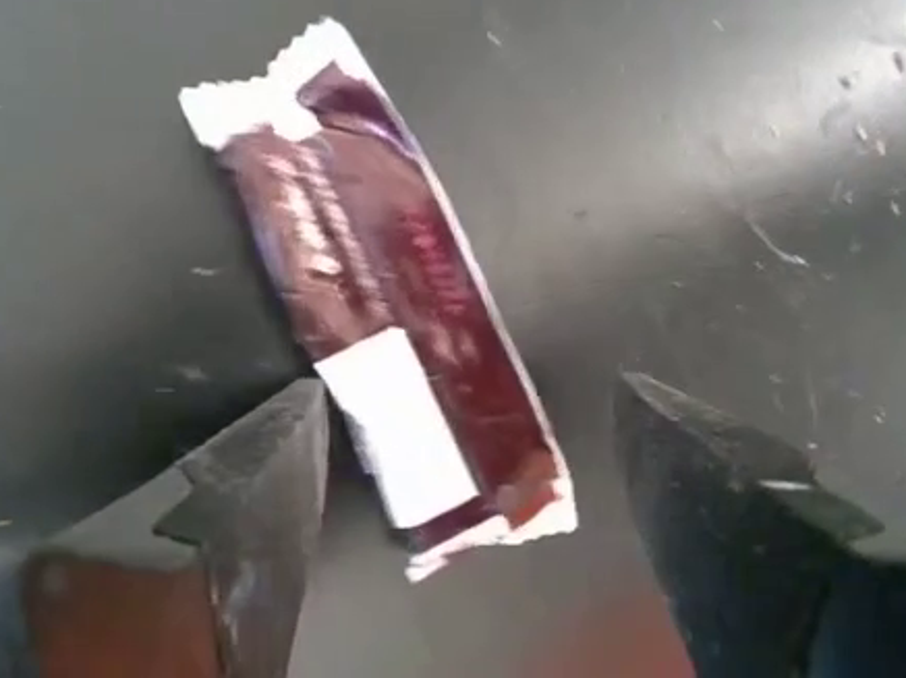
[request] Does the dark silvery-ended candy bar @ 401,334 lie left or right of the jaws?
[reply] Left.
